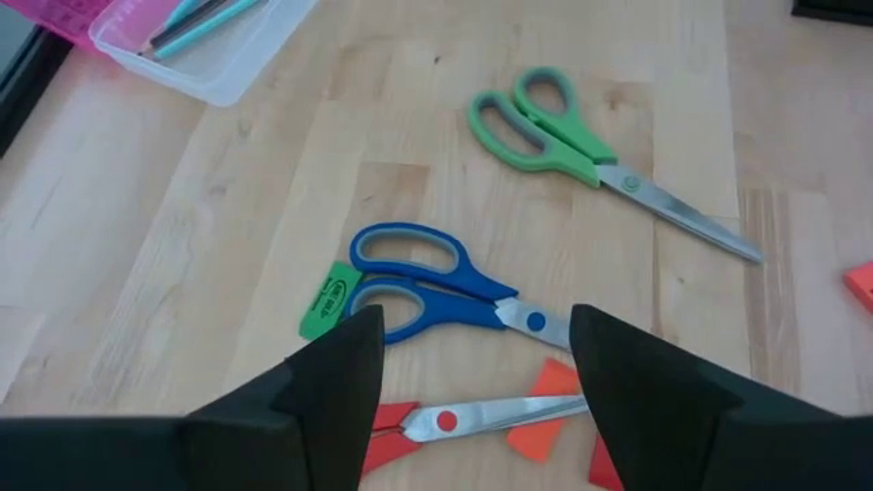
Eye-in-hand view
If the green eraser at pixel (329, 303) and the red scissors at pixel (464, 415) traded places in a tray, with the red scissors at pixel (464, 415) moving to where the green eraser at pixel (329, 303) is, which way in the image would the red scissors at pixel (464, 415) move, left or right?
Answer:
left
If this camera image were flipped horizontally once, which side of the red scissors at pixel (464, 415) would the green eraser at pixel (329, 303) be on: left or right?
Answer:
right
